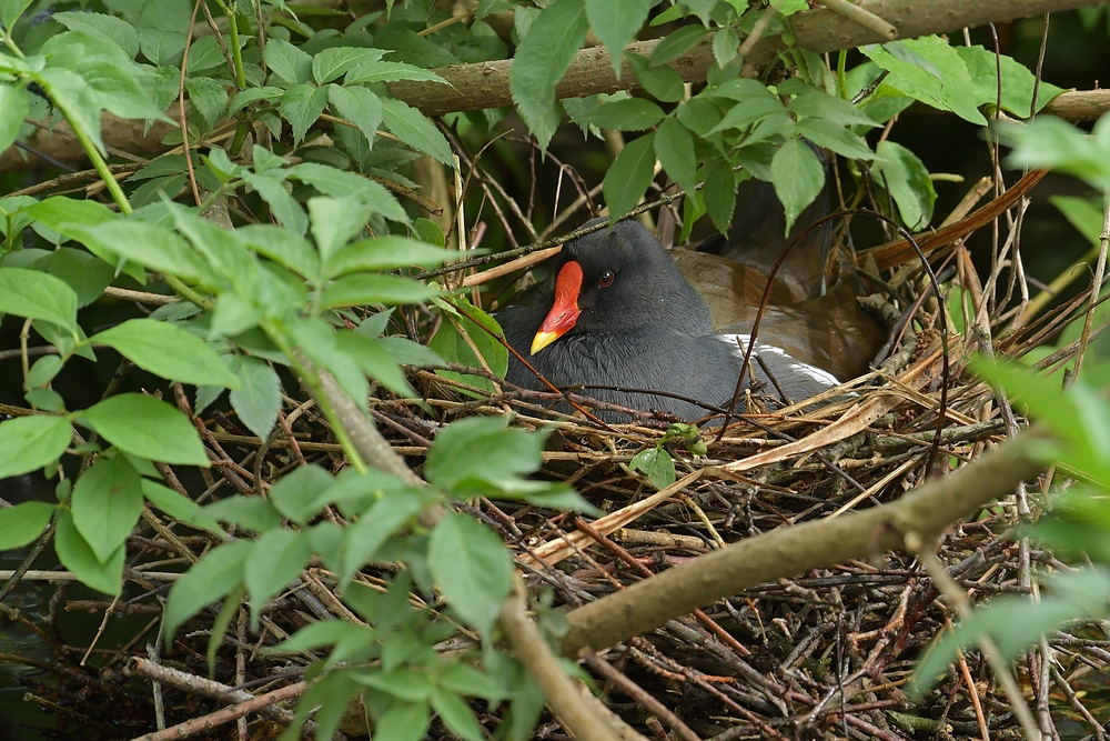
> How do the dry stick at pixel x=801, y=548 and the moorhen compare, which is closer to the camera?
I'd say the dry stick.
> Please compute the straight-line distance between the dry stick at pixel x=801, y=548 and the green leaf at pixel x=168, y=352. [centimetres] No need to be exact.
Close to 22 centimeters.
